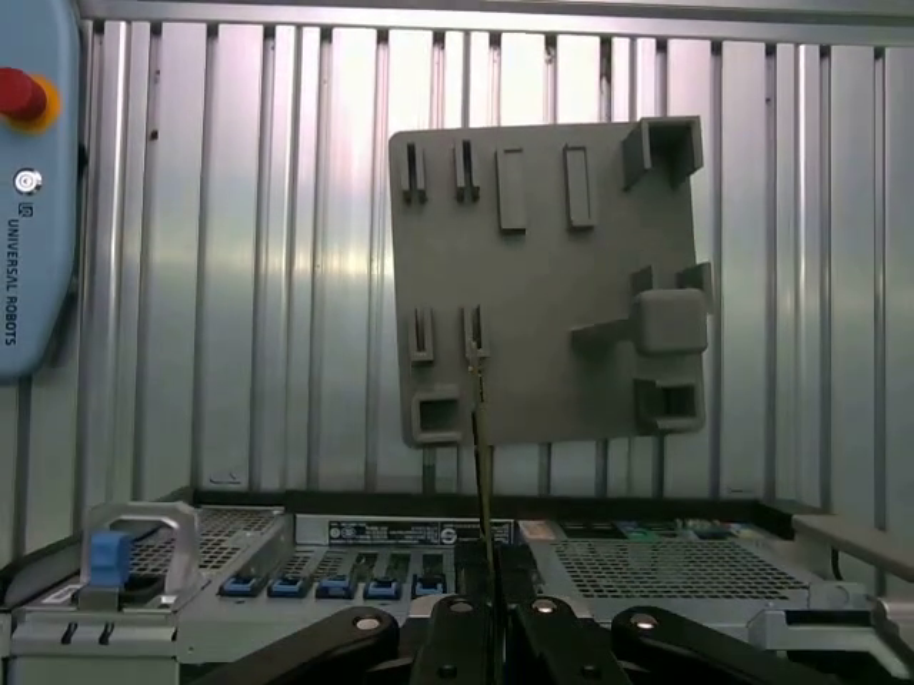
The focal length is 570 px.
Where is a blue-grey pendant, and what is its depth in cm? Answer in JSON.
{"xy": [36, 187], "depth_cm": 35.3}
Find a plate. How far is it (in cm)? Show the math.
Position in the image: (543, 286)
Edge pixels: (545, 125), (561, 442)
Apparent span = √((561 - 545)² + (442 - 125)²) = 317 px
Real span ≈ 21.6 cm
Depth = focal length × real span / apparent span = 570 × 21.6 / 317 = 38.8 cm
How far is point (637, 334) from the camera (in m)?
0.251
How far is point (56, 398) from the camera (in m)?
0.382
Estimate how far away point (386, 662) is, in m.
0.104
